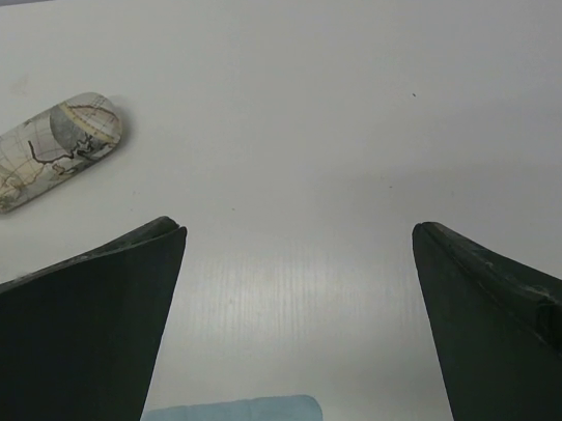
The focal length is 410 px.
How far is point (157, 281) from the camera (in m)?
0.126
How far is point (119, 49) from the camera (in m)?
0.426
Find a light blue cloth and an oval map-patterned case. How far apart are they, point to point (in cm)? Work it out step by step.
Light blue cloth: pixel (296, 412), depth ≈ 28.6 cm
Oval map-patterned case: pixel (72, 135), depth ≈ 35.6 cm
Difference across the image ≈ 28.4 cm
Depth difference = 35.6 - 28.6 = 7.0 cm
Distance = sqrt(difference across the image^2 + depth difference^2) = sqrt(28.4^2 + 7.0^2) = 29.2 cm
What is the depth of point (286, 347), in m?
0.301
